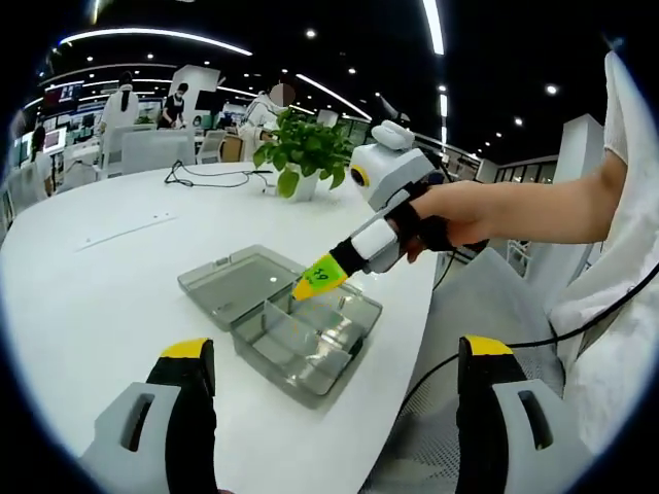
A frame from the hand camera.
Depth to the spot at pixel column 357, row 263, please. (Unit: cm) Approx. 17.3 cm
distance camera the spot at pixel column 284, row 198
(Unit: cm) Approx. 68.5 cm
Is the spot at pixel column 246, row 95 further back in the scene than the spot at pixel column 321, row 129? Yep
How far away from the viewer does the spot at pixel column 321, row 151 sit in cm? Approx. 62.8 cm
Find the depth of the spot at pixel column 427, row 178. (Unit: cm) Approx. 19.0 cm
